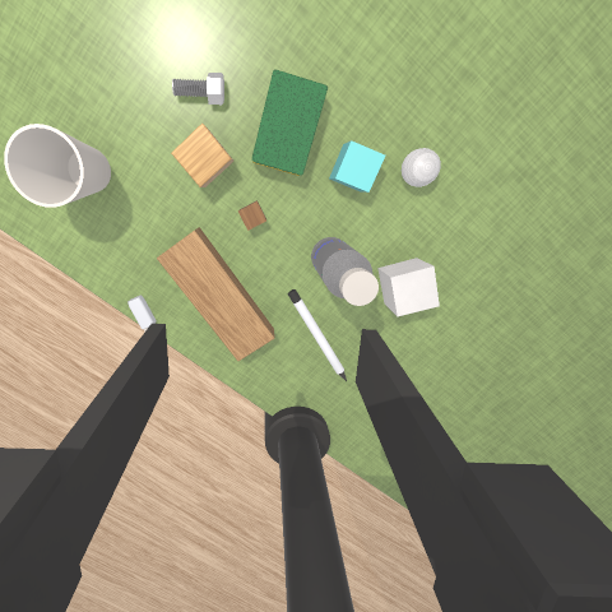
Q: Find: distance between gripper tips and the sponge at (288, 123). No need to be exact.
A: 30cm
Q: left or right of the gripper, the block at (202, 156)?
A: left
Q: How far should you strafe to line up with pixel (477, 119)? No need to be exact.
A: right: 23cm
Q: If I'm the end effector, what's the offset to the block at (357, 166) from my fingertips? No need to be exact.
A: right: 9cm; up: 7cm; forward: 27cm
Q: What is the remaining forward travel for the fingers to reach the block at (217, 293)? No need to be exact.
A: 27cm
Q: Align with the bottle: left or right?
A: right
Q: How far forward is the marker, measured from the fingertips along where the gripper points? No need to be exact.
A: 29cm
